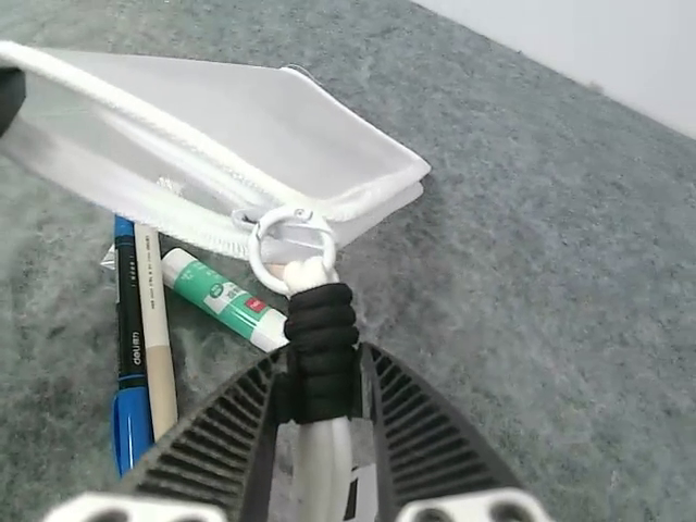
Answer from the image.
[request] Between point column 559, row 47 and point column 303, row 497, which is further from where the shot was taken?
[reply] Point column 559, row 47 lies farther out.
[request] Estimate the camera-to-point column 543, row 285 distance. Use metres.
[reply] Around 0.299 meters.
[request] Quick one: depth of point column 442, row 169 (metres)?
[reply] I'd estimate 0.335 meters.
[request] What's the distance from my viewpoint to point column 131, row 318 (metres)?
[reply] It's about 0.244 meters away.
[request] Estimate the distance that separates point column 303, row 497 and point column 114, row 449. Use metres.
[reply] I get 0.132 meters.
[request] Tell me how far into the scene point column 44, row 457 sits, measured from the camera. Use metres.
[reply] Estimated at 0.215 meters.
